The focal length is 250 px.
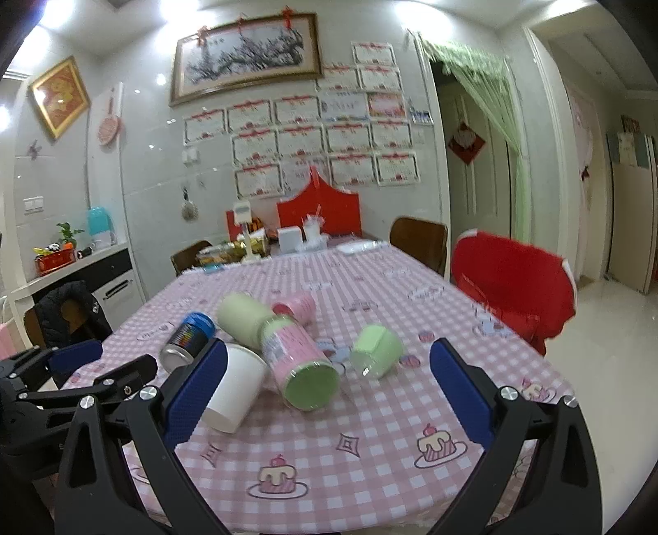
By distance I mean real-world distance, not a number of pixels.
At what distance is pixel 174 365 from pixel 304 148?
1.32 m

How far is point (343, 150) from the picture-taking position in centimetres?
135.4

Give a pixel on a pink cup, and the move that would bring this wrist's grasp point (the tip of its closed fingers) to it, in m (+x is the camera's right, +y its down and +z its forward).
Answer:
[298,307], offset (-0.050, 0.028, 0.298)

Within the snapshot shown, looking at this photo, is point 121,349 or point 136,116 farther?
point 136,116

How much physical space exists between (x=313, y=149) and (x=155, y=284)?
4.417 ft

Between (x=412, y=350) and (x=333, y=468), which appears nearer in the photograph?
(x=333, y=468)

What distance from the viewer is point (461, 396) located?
0.08m

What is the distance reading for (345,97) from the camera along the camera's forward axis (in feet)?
4.13

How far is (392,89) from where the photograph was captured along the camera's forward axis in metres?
1.26

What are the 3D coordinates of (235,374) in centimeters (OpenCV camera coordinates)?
(-10.2, 11.5, 24.9)

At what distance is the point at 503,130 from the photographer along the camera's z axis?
1.36 metres

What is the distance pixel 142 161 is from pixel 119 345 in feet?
4.53

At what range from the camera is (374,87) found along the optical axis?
125.2 centimetres

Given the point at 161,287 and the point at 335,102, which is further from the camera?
the point at 161,287

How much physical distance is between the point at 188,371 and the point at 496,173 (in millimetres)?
2417

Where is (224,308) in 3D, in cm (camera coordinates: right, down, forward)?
(-17.1, 6.5, 39.6)

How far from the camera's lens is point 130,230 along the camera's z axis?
1.31 meters

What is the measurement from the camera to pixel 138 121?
1107 millimetres
